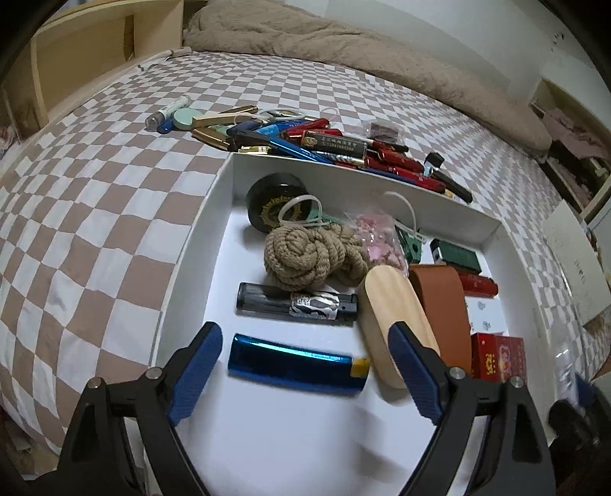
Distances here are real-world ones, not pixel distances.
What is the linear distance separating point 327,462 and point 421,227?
228 millimetres

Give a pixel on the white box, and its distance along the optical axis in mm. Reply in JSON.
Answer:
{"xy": [344, 170], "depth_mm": 182}

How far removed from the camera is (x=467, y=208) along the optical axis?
204 millimetres

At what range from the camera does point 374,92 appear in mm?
532

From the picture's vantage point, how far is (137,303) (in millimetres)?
130

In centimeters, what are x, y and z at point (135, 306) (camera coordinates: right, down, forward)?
(-11.4, 3.0, 12.9)

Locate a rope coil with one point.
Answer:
(302, 256)

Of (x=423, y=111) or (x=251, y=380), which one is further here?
(x=423, y=111)

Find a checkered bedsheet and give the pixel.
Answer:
[96, 229]

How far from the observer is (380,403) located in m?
0.13

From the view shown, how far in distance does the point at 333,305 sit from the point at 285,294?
0.03m

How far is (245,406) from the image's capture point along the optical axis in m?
0.11

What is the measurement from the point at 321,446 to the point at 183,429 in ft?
0.27

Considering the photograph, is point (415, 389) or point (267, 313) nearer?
point (415, 389)

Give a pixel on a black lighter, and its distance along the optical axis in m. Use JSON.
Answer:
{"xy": [298, 305], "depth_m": 0.146}

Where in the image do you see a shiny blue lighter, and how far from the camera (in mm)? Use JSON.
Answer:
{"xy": [298, 366], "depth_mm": 124}

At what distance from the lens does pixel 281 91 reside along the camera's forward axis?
1.354 ft

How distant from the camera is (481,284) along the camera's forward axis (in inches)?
7.59

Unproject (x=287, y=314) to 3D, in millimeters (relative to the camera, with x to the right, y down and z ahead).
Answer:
(-10, 34, 149)

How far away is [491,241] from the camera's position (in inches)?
9.03

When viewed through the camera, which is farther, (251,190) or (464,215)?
(464,215)

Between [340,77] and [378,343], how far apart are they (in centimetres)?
76.0
